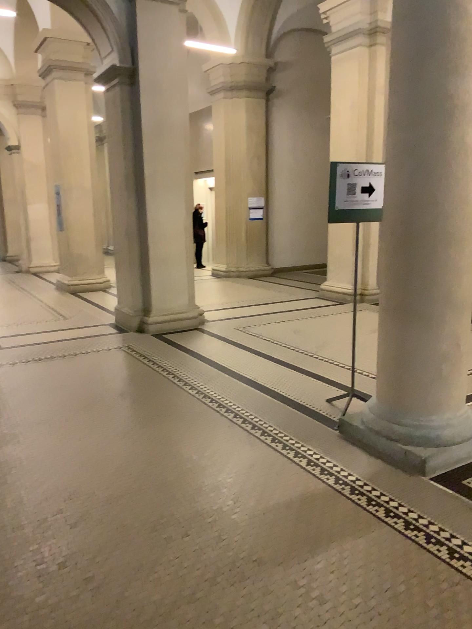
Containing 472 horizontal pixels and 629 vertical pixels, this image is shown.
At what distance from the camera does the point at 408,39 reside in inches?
114

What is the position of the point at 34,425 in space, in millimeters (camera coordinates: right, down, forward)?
(-1442, 845, 3756)

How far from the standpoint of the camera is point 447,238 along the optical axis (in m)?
2.91

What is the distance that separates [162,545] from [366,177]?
2608 millimetres

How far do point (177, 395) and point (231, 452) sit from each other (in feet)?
3.74

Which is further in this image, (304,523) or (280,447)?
(280,447)

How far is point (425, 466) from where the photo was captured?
300 cm

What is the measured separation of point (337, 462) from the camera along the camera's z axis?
3152 mm

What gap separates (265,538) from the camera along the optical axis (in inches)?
96.3

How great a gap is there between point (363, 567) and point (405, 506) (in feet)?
1.84

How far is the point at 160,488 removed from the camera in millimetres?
2877

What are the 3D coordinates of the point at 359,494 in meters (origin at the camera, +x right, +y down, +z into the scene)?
(0.66, 1.00, 2.80)

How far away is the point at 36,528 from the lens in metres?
2.54

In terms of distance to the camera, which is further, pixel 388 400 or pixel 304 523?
pixel 388 400

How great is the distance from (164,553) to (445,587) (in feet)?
3.90

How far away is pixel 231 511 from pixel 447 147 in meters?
2.24

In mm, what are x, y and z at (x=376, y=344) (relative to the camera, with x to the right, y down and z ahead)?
(896, 231, 3316)

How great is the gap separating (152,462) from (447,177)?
237 cm

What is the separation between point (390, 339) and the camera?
324cm

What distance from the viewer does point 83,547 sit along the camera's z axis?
2377 mm
